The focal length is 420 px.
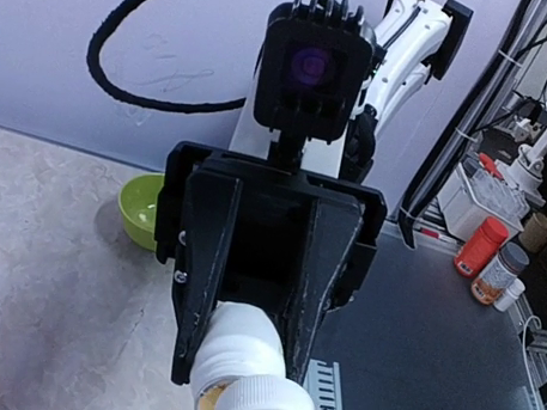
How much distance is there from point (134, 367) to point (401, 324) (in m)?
0.358

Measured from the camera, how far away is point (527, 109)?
24.20 inches

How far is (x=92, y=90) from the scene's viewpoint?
2.020 feet

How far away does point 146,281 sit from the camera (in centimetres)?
45.7

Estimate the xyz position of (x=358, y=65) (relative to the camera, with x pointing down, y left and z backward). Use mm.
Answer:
(-45, -27, -130)

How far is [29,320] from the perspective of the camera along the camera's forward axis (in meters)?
0.359

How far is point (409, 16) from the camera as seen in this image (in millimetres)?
374

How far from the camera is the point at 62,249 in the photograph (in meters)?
0.442

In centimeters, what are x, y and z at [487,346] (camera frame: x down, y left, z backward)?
(21.7, -33.8, -58.0)

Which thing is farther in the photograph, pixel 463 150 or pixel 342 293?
pixel 463 150

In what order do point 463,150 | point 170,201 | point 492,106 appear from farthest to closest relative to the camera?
point 463,150
point 492,106
point 170,201

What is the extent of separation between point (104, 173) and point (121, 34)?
8.24 inches

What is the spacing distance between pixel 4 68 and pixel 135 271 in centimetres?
43.8

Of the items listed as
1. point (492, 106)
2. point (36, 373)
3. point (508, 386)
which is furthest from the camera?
point (492, 106)

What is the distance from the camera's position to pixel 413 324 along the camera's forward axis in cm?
55.6

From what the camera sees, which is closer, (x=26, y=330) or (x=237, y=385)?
(x=237, y=385)

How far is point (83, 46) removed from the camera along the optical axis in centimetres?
56.9

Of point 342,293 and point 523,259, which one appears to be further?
point 523,259

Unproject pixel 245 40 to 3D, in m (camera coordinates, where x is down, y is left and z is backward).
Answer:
(-0.236, 0.038, -0.574)

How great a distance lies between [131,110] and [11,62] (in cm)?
22.8

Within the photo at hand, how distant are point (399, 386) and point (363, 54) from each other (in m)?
0.446

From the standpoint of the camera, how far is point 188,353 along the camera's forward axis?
0.115 metres

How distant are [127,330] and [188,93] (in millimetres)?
374
